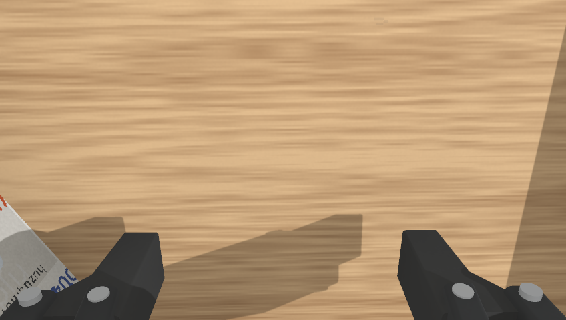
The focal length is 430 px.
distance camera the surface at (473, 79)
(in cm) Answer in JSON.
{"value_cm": 12.8}
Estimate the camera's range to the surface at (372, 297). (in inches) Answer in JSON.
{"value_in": 6.2}
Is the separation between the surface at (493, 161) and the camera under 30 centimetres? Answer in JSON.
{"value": true}
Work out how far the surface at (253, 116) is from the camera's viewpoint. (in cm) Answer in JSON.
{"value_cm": 13.0}
